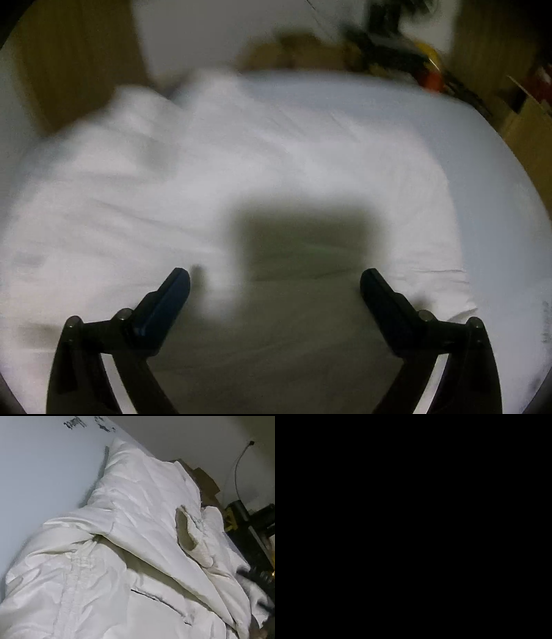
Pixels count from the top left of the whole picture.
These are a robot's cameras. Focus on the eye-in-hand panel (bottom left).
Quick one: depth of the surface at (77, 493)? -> Approximately 30.2 centimetres.
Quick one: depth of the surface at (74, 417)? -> Approximately 50.2 centimetres.
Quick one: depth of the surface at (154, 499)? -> Approximately 36.8 centimetres.
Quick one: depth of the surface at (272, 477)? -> Approximately 182.4 centimetres.
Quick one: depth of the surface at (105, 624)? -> Approximately 17.5 centimetres.
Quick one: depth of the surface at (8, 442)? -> Approximately 27.3 centimetres.
